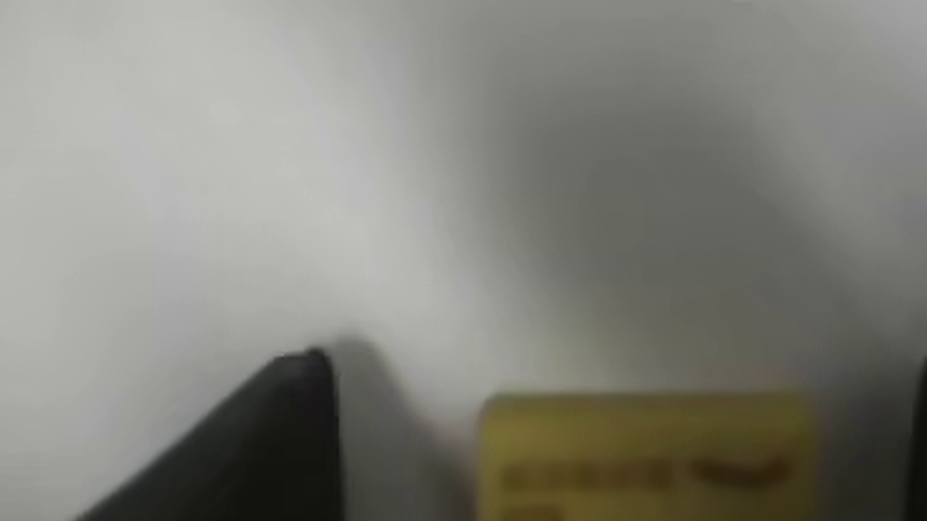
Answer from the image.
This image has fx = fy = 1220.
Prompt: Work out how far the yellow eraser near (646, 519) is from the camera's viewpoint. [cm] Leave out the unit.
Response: 11.1

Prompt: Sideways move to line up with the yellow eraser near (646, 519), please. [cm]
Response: right: 0.2

